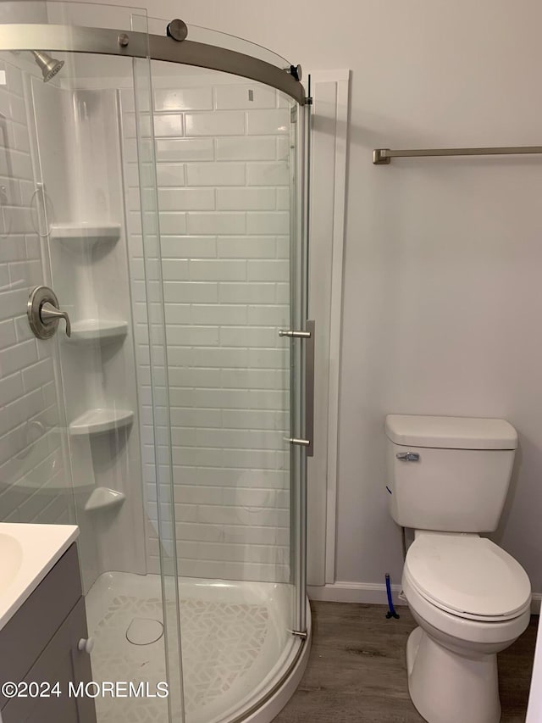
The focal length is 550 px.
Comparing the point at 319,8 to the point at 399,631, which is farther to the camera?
the point at 399,631

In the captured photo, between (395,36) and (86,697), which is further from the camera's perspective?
(395,36)

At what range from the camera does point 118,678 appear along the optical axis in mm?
1570

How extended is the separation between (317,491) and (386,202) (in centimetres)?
108

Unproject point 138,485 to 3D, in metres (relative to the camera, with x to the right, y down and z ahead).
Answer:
(-0.40, 0.37, 1.67)

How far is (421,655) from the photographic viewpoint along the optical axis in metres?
1.76

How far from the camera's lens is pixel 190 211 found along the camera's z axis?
5.72ft

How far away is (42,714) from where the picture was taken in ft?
3.09

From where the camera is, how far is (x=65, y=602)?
1.02 m

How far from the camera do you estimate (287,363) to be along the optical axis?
6.00ft

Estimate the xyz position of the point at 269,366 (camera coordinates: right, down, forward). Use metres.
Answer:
(0.00, 0.02, 1.90)

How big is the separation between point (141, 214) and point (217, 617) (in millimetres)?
1344

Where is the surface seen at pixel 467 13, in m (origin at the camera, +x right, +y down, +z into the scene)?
(0.60, -1.06, 1.69)

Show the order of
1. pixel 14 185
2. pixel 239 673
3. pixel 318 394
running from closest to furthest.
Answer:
pixel 14 185
pixel 239 673
pixel 318 394

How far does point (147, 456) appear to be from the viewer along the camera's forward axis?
63.4 inches

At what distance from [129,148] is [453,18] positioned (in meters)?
1.08

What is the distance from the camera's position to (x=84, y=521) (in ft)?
5.66

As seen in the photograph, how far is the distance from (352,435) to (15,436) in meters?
1.14

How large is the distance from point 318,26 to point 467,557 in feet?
5.70

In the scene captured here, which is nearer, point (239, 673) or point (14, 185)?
point (14, 185)

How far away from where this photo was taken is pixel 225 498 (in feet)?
6.49

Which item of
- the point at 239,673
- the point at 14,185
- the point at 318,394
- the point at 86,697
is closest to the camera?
the point at 86,697

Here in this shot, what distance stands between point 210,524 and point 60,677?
0.99 meters
